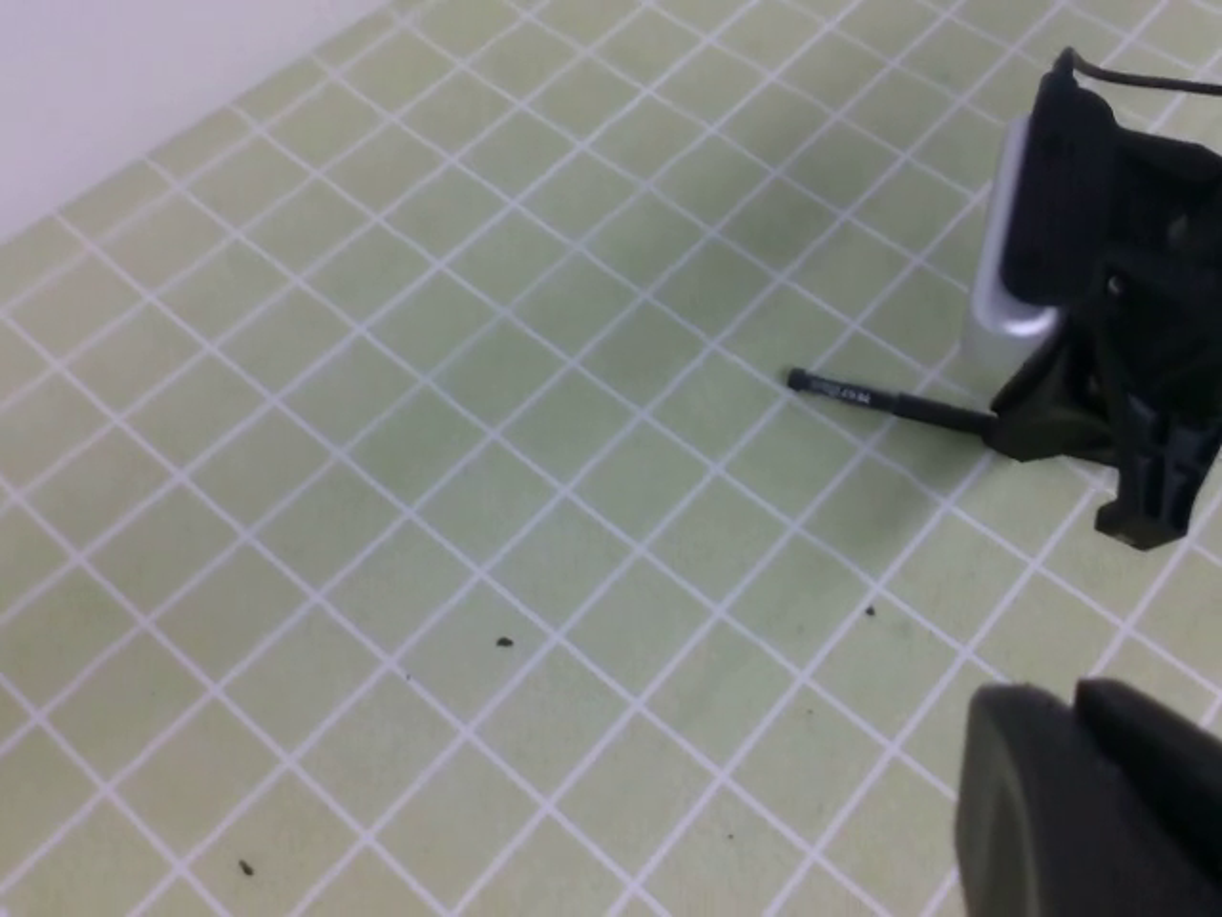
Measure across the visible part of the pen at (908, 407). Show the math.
Actual span ~ 8.5 cm
Endpoints: (787, 379), (992, 427)
Apparent span = sqrt((992 - 787)**2 + (427 - 379)**2) = 211 px
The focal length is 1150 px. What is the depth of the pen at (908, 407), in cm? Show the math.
Depth = focal length * actual span / apparent span = 1150 * 8.5 / 211 = 46.3 cm
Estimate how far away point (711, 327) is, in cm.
50.2
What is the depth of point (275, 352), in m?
0.491
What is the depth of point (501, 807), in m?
0.402
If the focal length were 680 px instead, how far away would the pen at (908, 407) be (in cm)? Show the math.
Depth = focal length * actual span / apparent span = 680 * 8.5 / 211 = 27.4 cm
